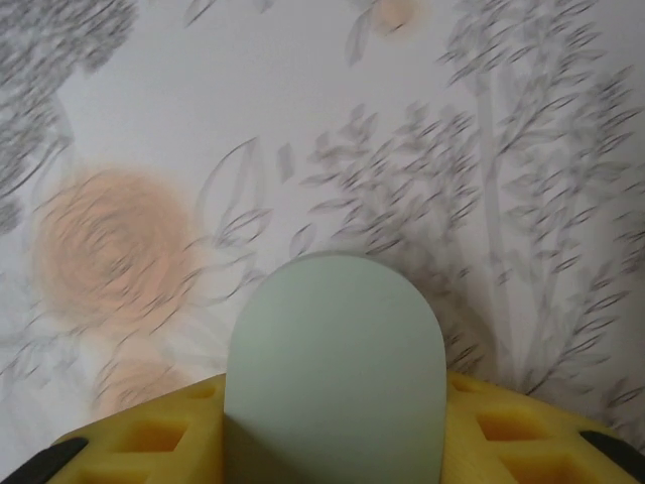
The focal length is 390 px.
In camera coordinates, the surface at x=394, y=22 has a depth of 0.092 m.
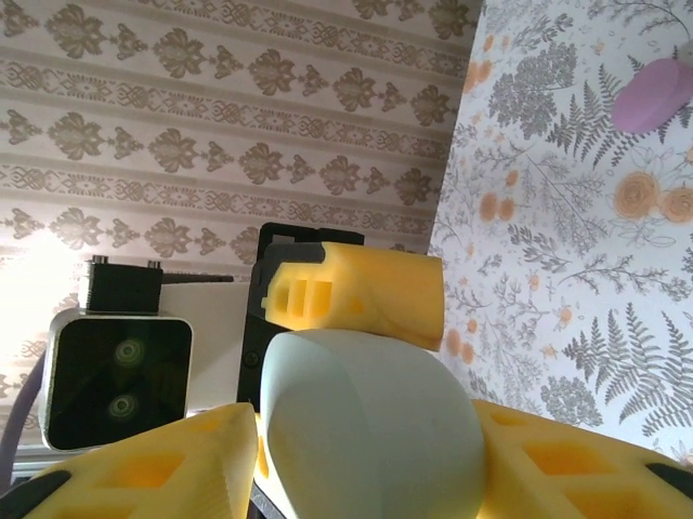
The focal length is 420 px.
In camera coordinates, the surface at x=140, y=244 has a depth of 0.688 m.
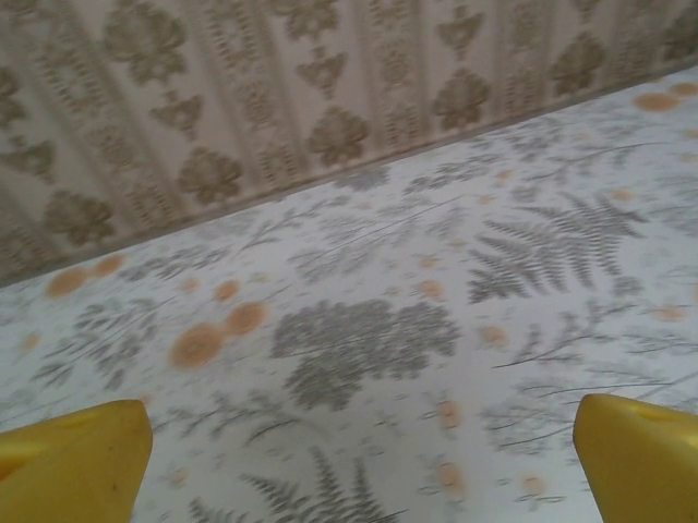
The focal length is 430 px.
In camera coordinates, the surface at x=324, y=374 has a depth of 0.282 m.
